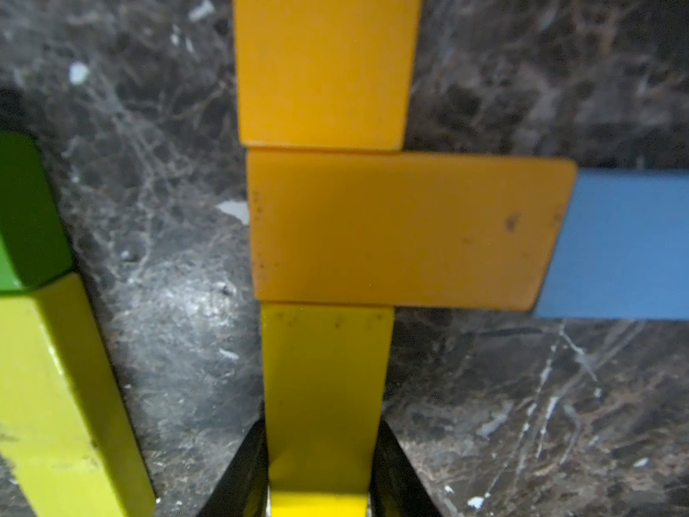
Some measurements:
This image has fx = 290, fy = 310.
- what depth is the surface at (152, 300) at
[centimeters] Just the number.
= 7.3
- what depth is the surface at (409, 413) at
[centimeters] Just the number.
= 9.3
- what depth is the surface at (152, 374) at
[centimeters] Just the number.
= 8.2
- what depth is the surface at (71, 81) at
[centimeters] Just the number.
= 5.5
- what depth is the surface at (381, 433) at
[centimeters] Just the number.
= 8.3
- what depth is the surface at (288, 393) at
[centimeters] Just the number.
= 7.1
- How far does the camera sit from the surface at (189, 437)? [centimeters] Just the number.
= 9.1
